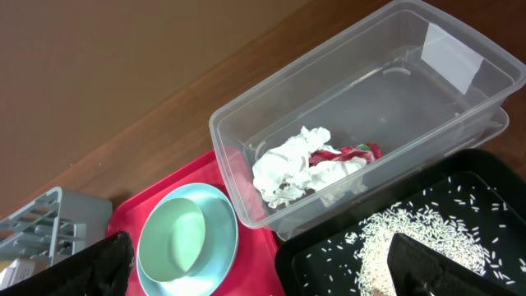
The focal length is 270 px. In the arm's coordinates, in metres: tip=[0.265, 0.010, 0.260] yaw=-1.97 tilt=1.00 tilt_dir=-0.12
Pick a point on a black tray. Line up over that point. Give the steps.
Black tray: pixel (475, 169)
Spot straight below the gripper: (350, 282)
Error right in the picture ≈ 0.158 m
Error up in the picture ≈ 0.113 m
Picture right, in the arm's axes = (cos(yaw), sin(yaw)) = (cos(-1.97), sin(-1.97)) = (-0.389, -0.921)
Picture up, in the arm's axes = (-sin(yaw), cos(yaw)) = (0.921, -0.389)
Move = error right × picture right + error up × picture up = 0.158 × (-0.389, -0.921) + 0.113 × (0.921, -0.389) = (0.043, -0.189) m
New position = tip + move = (0.265, 0.010) + (0.043, -0.189) = (0.308, -0.179) m
Distance to move = √(0.043² + (-0.189)²) = 0.194 m
Lined up already (within 0.02 m)? 0.194 ≥ 0.02, so no
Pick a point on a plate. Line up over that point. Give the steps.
Plate: pixel (198, 284)
Spot straight below the gripper: (350, 282)
Error right in the picture ≈ -0.208 m
Error up in the picture ≈ -0.001 m
Picture right, in the arm's axes = (cos(yaw), sin(yaw)) = (cos(-1.97), sin(-1.97)) = (-0.389, -0.921)
Picture up, in the arm's axes = (-sin(yaw), cos(yaw)) = (0.921, -0.389)
Move = error right × picture right + error up × picture up = -0.208 × (-0.389, -0.921) + (-0.001) × (0.921, -0.389) = (0.080, 0.192) m
New position = tip + move = (0.265, 0.010) + (0.080, 0.192) = (0.345, 0.202) m
Distance to move = √(0.080² + 0.192²) = 0.208 m
Lined up already (within 0.02 m)? 0.208 ≥ 0.02, so no
